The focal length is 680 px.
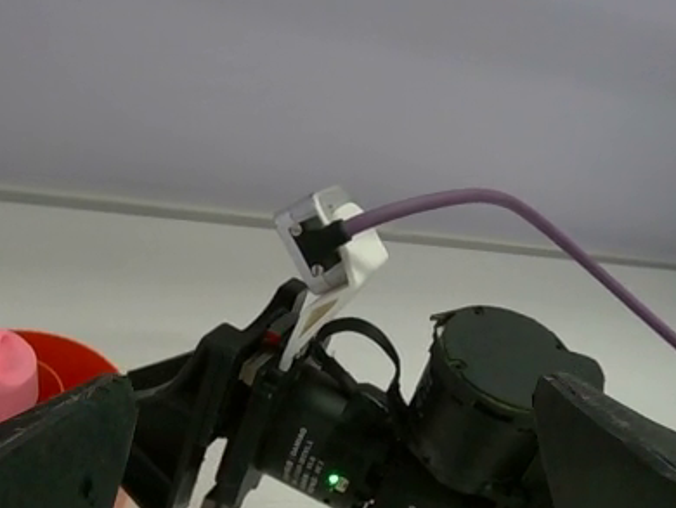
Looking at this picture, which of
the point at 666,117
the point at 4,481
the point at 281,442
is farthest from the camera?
the point at 666,117

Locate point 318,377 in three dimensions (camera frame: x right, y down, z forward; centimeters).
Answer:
(-0.9, 5.5, 29.7)

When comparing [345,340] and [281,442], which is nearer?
[281,442]

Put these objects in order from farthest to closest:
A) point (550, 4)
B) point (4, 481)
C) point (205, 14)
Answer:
point (550, 4) → point (205, 14) → point (4, 481)

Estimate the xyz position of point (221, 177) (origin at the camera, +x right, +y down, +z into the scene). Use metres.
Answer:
(-0.128, -0.082, 0.758)

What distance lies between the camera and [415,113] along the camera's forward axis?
0.751 metres

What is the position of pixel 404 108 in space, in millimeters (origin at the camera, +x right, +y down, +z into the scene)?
(73, -155, 746)

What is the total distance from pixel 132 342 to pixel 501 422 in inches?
16.20

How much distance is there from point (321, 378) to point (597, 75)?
605mm

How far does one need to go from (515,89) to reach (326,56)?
0.706 ft

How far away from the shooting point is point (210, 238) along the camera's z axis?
71.0cm

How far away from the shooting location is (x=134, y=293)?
2.030 ft

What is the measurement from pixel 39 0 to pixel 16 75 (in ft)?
0.249

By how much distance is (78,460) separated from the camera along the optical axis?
12.1cm

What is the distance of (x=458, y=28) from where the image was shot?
2.292ft

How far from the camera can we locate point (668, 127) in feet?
2.705

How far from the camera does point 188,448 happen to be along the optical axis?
285mm

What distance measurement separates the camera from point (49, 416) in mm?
114

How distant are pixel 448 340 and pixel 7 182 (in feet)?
1.992

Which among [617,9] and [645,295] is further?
[645,295]

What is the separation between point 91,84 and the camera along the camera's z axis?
66.6 cm

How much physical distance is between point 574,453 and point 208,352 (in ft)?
0.587

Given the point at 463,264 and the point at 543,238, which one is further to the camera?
the point at 543,238
